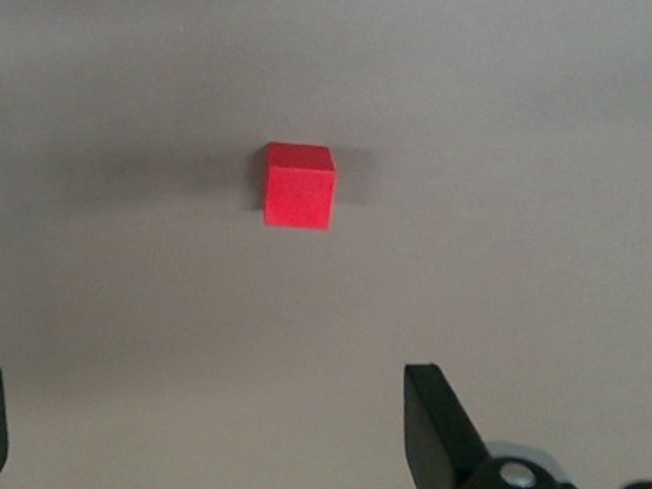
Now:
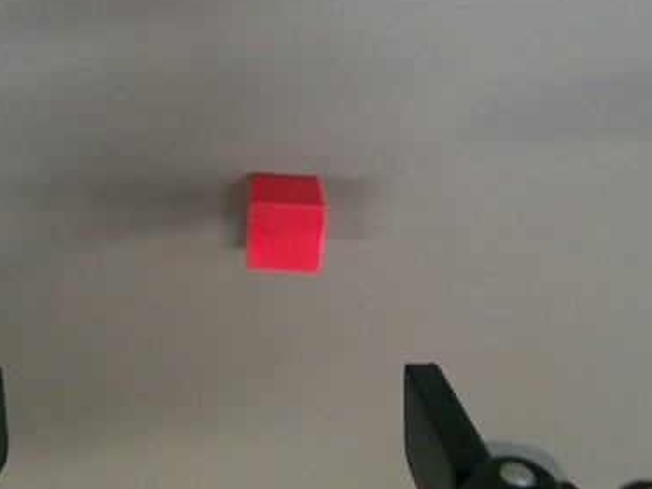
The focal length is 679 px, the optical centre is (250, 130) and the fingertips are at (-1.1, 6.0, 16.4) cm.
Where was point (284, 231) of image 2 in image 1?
[298, 194]
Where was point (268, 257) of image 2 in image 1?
[282, 217]
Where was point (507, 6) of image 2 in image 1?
out of view
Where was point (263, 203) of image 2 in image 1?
[279, 169]
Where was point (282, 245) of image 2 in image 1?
[296, 207]
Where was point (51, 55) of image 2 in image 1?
[87, 33]
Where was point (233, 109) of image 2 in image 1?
[253, 85]
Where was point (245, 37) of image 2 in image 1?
[265, 21]
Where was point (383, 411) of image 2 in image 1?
[387, 362]
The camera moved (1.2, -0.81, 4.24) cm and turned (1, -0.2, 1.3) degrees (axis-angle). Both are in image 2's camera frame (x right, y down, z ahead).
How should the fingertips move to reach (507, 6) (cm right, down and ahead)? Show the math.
Same point in image 1: out of view, so can't triangulate
Estimated depth ≈ 31.4 cm
Right of the camera = (x - centre x) × depth / focal length = (507 - 250) × 31.4 / 679 = 11.9 cm
Down from the camera = (y - centre y) × depth / focal length = (6 - 130) × 31.4 / 679 = -5.7 cm
Offset = (right, down, depth) - fingertips = (11.9, -5.7, 31.4) - (-1.1, 6.0, 16.4) = (13.0, -11.7, 15.0) cm
Between the fingers? no
